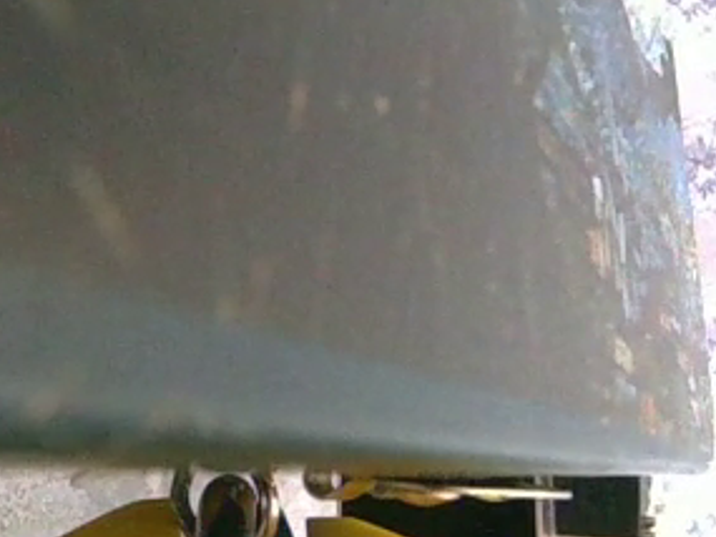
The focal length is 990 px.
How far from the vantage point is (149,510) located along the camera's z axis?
0.089 metres

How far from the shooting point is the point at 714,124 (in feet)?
2.116

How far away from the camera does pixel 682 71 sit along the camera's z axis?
65.1 centimetres

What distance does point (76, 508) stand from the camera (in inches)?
8.73
